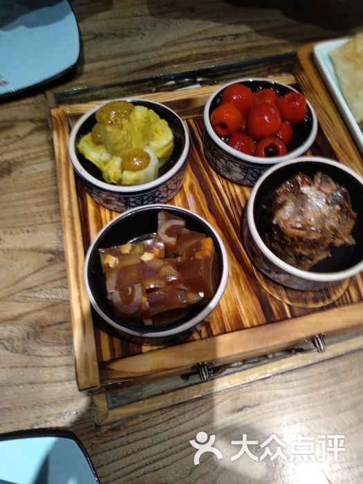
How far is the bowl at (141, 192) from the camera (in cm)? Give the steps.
Edges: (68, 150), (189, 150)
True size ≈ 11.3 cm
Apparent size = 189 − 68 = 121 px
Focal length ≈ 360 px
Distance = focal length × true size ÷ apparent size = 360 × 11.3 ÷ 121 = 33.6 cm
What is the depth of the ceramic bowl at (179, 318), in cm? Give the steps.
Edges: (83, 272), (228, 272)
True size ≈ 11.5 cm
Apparent size = 228 − 83 = 145 px
Distance = focal length × true size ÷ apparent size = 360 × 11.5 ÷ 145 = 28.6 cm
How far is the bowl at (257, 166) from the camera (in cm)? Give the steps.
Edges: (203, 131), (317, 131)
True size ≈ 11.3 cm
Apparent size = 317 − 203 = 114 px
Distance = focal length × true size ÷ apparent size = 360 × 11.3 ÷ 114 = 35.7 cm
